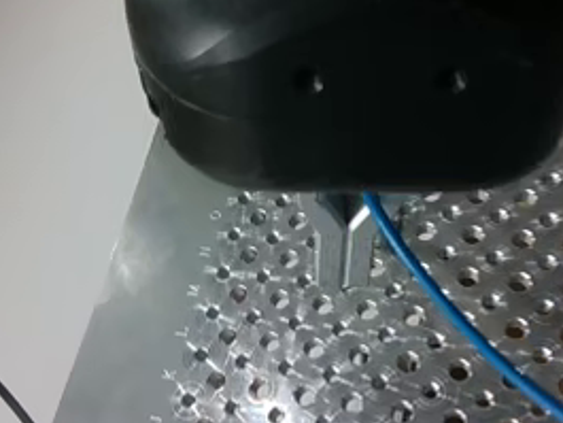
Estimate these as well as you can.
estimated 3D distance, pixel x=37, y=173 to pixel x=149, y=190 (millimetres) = 1076
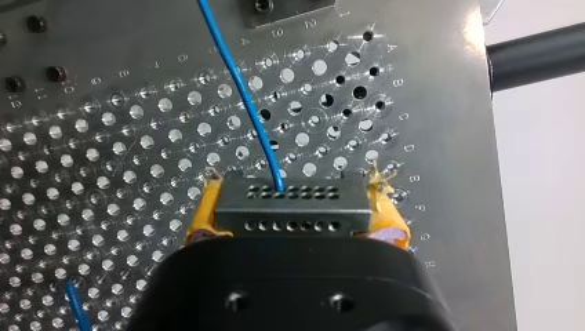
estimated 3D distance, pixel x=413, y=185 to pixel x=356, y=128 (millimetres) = 51
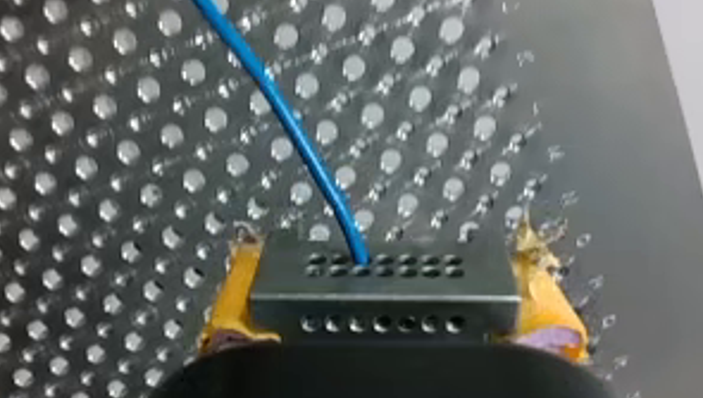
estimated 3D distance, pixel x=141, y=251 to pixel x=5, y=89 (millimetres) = 84
